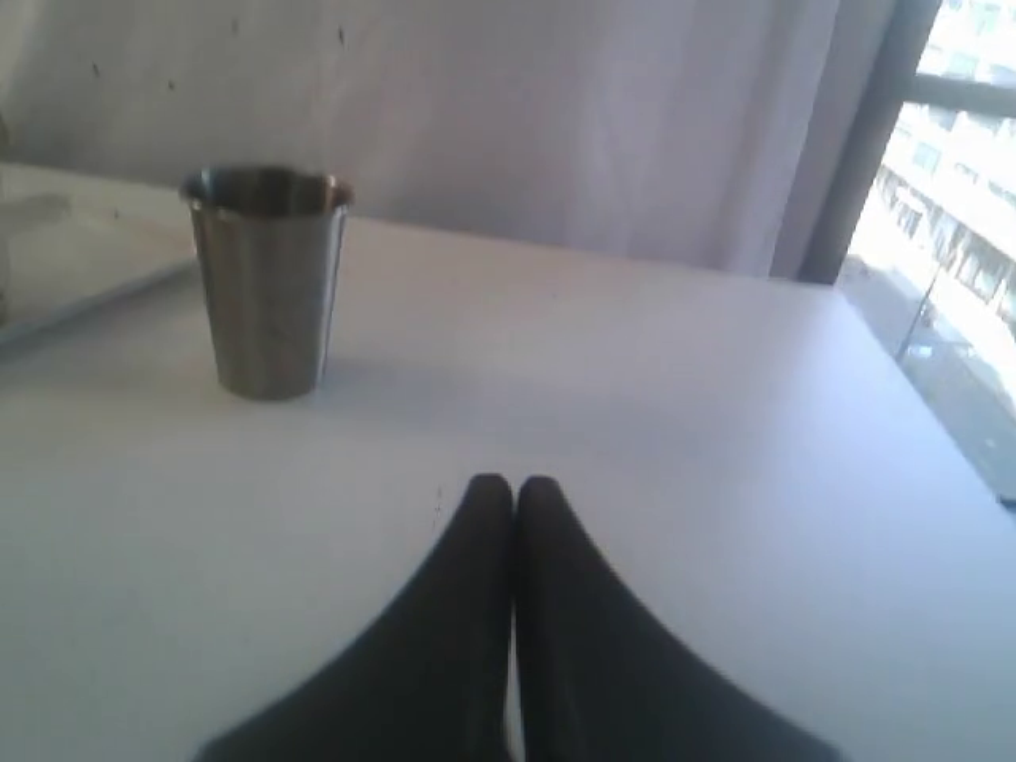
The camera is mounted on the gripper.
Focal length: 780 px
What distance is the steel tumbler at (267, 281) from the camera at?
The depth of the steel tumbler at (267, 281) is 41.2cm.
